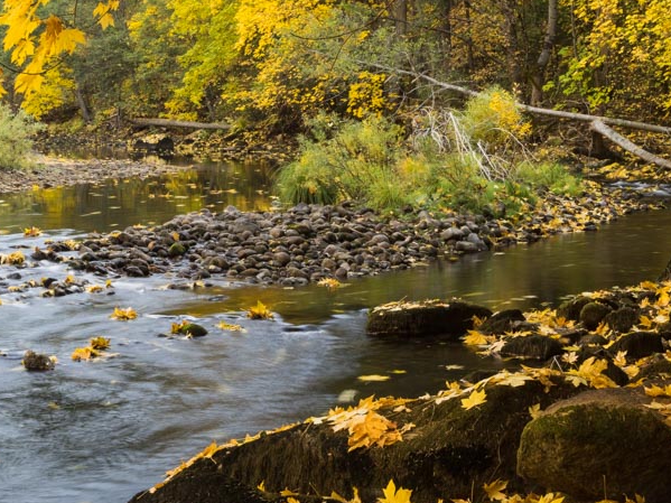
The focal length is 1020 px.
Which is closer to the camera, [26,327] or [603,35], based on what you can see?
[26,327]

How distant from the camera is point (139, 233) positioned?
14.8m

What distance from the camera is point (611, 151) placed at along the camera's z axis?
23306 millimetres

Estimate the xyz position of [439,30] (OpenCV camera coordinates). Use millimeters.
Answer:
(2516, -5352, 24344)

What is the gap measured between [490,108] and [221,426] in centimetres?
1197

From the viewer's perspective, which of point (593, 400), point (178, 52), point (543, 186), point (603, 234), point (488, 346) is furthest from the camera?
point (178, 52)

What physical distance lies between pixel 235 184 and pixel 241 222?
7.82 meters

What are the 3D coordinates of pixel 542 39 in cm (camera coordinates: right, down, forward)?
(497, -510, 2421)

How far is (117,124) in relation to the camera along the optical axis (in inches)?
1538

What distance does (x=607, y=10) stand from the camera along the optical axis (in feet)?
37.6

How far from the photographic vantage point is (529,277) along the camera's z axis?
11721 millimetres

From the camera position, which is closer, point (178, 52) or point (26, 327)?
point (26, 327)

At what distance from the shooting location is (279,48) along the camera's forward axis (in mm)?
22686

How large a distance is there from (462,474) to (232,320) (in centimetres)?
549

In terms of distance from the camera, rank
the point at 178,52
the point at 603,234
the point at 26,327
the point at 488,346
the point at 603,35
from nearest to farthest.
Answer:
the point at 488,346
the point at 26,327
the point at 603,35
the point at 603,234
the point at 178,52

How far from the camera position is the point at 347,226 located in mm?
14767

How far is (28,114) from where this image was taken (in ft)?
108

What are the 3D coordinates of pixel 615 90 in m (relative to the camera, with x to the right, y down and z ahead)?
(6.15, -3.56, 22.23)

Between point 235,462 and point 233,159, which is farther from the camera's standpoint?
point 233,159

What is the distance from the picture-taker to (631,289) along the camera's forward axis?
395 inches

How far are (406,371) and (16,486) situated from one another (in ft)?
10.1

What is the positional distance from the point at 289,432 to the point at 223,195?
51.9 feet

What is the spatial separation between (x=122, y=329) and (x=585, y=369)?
17.4ft
